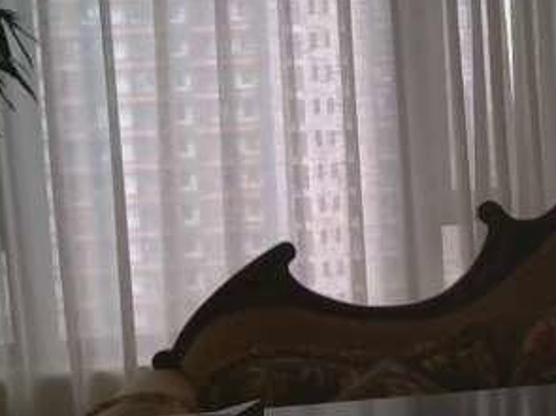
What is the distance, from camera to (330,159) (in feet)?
8.268

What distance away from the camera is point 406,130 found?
2.512 metres

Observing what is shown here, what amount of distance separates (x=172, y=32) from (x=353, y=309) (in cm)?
116.2

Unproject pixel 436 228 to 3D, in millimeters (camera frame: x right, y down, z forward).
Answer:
(544, 70, 2513)

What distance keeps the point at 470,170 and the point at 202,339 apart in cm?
115.0

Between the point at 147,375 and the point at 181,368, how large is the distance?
0.291ft

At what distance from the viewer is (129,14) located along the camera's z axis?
2.534 meters

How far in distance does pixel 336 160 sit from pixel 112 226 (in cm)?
76.3

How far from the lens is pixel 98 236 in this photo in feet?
8.318

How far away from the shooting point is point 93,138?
8.326 ft

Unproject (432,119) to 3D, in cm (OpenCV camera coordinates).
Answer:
(53.0, -30.6, 251.9)

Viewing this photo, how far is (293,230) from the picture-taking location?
250.7 centimetres

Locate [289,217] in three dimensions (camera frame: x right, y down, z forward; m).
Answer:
(0.043, 0.032, 2.521)

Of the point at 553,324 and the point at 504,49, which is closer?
the point at 553,324

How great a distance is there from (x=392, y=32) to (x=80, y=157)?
43.59 inches

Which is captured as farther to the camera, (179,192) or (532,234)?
(179,192)

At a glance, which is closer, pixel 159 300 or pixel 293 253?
pixel 293 253

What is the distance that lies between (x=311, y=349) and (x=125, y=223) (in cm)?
100.8

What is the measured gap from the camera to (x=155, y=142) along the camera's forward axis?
2.530 meters

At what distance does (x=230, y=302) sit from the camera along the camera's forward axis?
1.923m

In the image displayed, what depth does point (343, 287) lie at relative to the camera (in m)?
2.500
